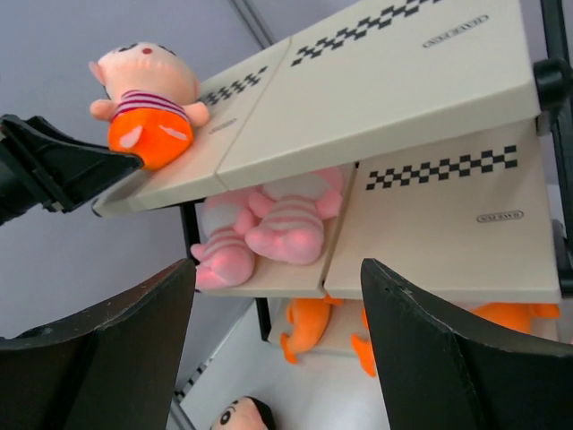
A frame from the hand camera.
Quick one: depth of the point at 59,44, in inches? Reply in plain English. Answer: Looking through the camera, the point at 59,44 is about 22.3 inches away.
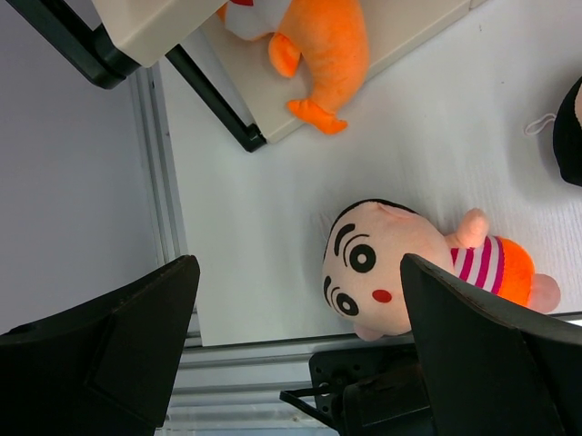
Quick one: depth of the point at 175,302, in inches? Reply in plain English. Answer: Looking through the camera, the point at 175,302 is about 4.9 inches away.
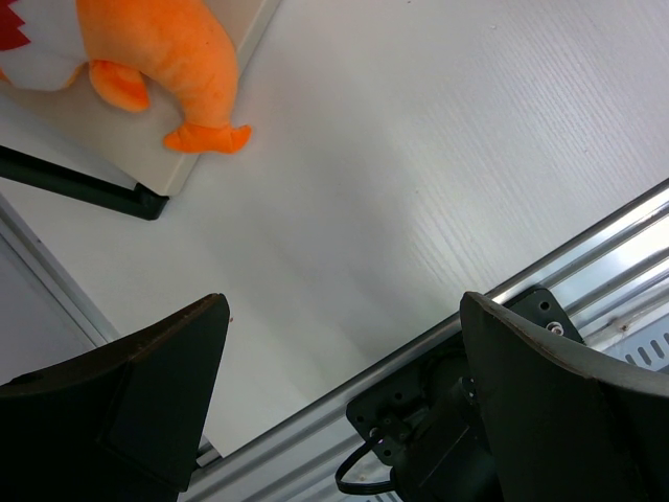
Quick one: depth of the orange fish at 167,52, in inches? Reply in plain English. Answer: Looking through the camera, the orange fish at 167,52 is about 9.4 inches away.
